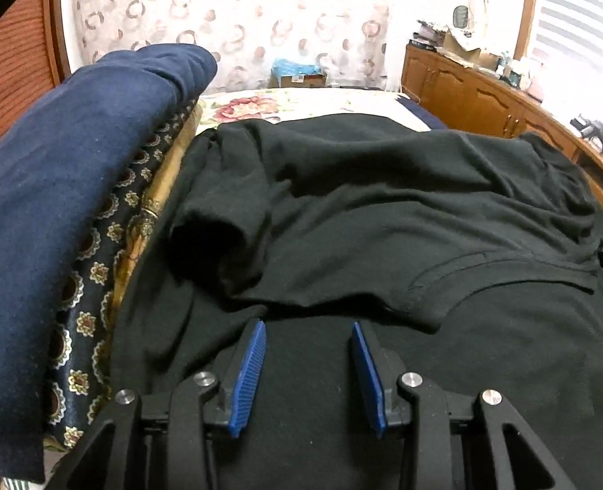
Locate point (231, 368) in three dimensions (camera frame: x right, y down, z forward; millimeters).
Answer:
(-24, 41, 84)

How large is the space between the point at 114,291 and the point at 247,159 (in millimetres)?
120

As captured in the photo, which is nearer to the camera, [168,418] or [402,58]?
[168,418]

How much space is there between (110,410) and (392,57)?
92.70 inches

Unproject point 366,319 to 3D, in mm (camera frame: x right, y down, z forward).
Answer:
(33, 37, 132)

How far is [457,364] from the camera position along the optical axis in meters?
0.111

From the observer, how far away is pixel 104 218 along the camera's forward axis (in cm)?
8.8

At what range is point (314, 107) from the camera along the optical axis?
3.370 feet

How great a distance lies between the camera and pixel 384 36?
4.997 ft

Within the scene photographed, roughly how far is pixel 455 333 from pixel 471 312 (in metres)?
0.019

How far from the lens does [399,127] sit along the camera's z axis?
20.5 centimetres

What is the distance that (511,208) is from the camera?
195mm

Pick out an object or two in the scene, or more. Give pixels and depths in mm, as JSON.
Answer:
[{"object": "black shirt", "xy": [380, 209], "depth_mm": 177}]

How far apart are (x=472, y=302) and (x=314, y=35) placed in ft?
6.589

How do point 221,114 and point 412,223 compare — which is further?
point 221,114

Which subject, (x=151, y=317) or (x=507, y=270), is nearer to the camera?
(x=151, y=317)

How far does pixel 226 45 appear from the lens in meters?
1.422

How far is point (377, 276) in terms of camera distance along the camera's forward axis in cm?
14.1
